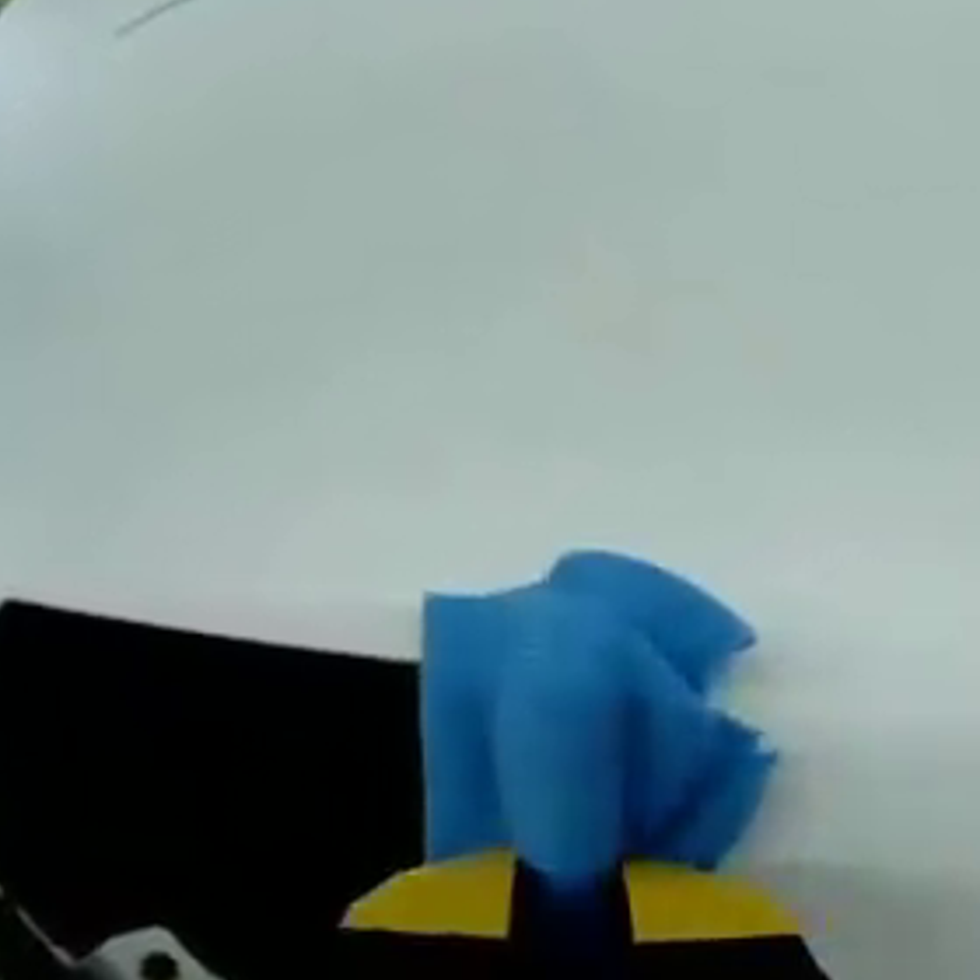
For the soft blue cloth seen at column 579, row 747, the width is 1.9 inches.
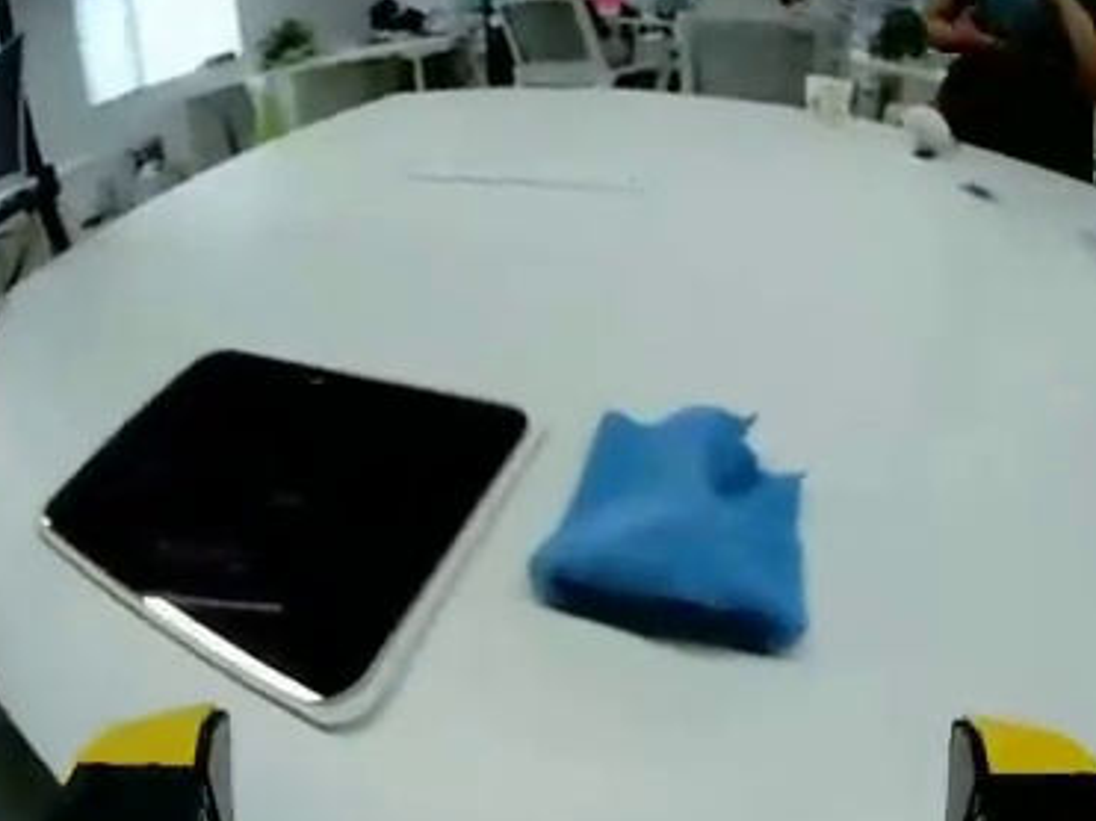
For the blue cleaning cloth, the width is 3.3 inches.
